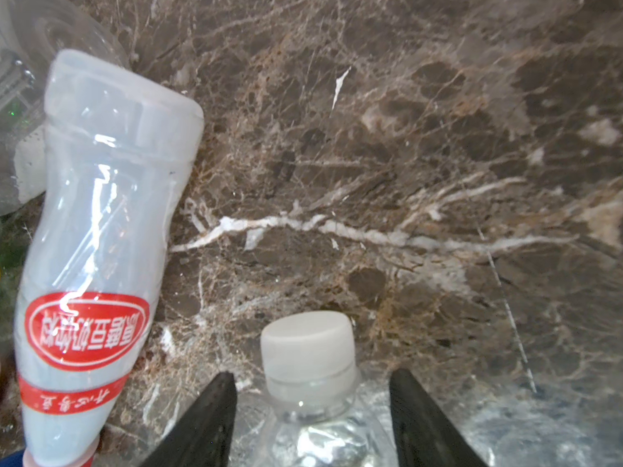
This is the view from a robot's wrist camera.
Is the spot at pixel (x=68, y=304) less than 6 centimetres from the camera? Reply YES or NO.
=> NO
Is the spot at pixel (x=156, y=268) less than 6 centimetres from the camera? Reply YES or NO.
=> NO
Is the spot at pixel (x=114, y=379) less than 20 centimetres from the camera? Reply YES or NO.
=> YES
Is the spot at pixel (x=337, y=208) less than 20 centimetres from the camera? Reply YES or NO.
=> YES
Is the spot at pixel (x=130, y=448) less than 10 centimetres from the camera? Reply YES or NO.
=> NO
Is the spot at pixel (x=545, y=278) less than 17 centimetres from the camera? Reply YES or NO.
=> YES
